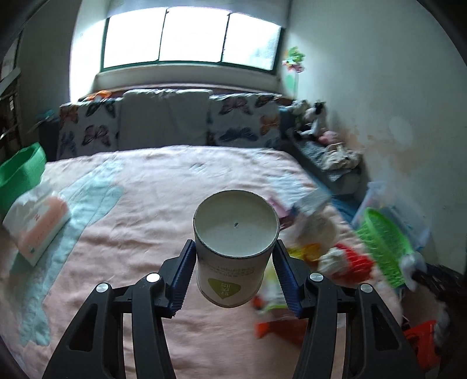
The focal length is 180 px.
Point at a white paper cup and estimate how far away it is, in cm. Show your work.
Position in the image: (235, 225)
Edges: (196, 250), (273, 246)
Span in pixels = √((273 - 196)² + (250 - 246)²) = 77 px
Actual span ≈ 4.5 cm
Depth = focal length · actual span / span in pixels = 180 · 4.5 / 77 = 10.5 cm
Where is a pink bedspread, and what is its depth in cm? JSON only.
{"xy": [211, 341], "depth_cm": 16.9}
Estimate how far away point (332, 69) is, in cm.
100.9
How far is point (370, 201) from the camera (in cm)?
70.2
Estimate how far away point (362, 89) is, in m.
0.831
